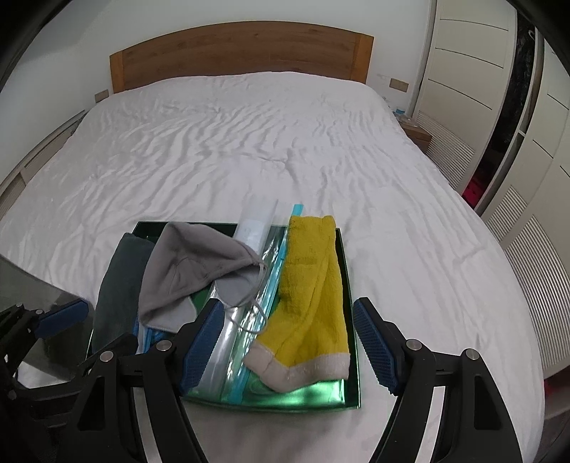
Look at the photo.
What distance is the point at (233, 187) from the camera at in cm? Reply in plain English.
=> The distance from the camera to the point at (233, 187) is 33.0 cm.
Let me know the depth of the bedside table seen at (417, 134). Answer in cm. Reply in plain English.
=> The photo places the bedside table seen at (417, 134) at a depth of 108.2 cm.
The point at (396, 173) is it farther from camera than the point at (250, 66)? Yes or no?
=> No.
